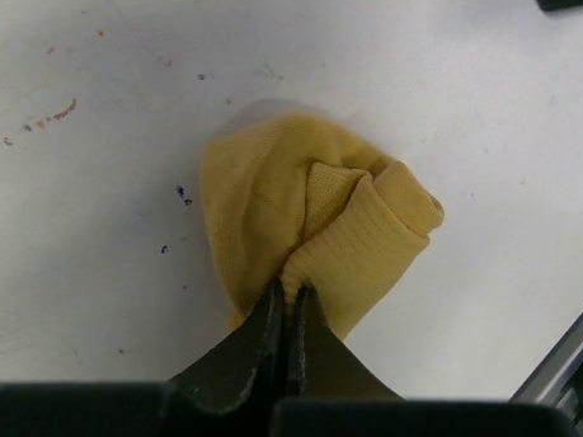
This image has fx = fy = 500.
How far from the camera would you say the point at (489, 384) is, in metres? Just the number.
0.229
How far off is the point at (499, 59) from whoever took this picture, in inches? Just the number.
7.7
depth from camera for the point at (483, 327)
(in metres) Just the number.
0.219
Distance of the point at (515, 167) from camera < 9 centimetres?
No
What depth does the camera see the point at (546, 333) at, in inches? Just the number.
9.7
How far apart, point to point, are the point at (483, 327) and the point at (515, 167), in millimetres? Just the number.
73
